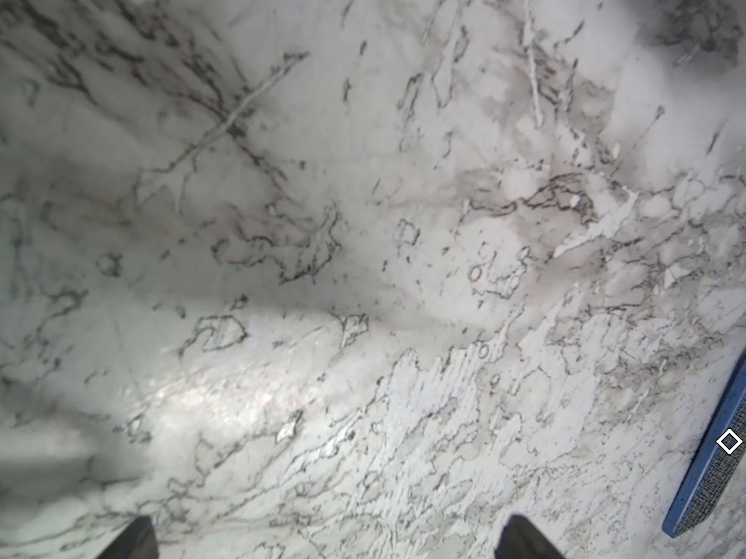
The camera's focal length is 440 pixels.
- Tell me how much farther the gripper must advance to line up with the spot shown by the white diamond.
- Close to 6.6 in.
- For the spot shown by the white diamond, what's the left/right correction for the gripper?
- Looks like 11.4 in to the right.
